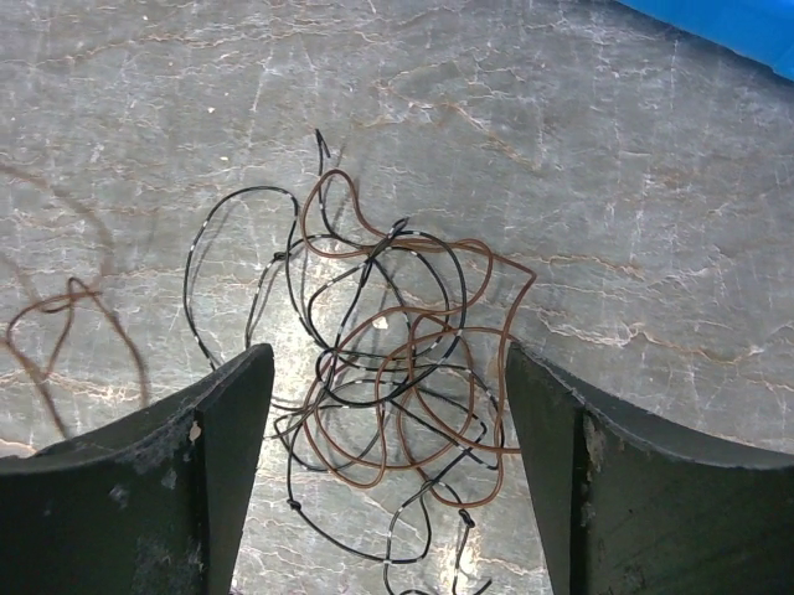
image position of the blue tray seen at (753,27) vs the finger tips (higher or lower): higher
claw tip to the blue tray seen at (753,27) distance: 16.9 centimeters
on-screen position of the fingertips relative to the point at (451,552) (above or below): above
